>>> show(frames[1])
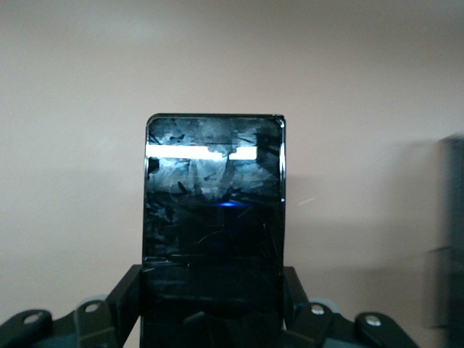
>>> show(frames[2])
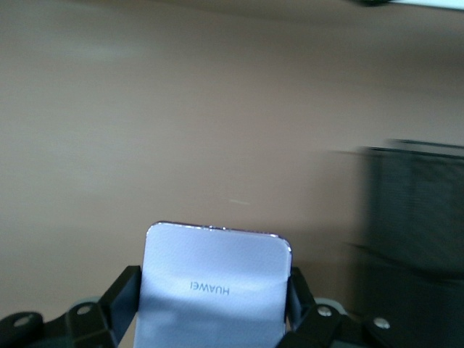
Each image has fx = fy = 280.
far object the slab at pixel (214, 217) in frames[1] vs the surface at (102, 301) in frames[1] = slab at pixel (214, 217) in frames[1]
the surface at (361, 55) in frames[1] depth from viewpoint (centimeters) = 33.4
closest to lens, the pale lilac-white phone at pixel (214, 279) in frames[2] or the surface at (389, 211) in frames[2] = pale lilac-white phone at pixel (214, 279) in frames[2]
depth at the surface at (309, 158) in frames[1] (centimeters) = 32.3
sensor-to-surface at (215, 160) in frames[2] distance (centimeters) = 37.2
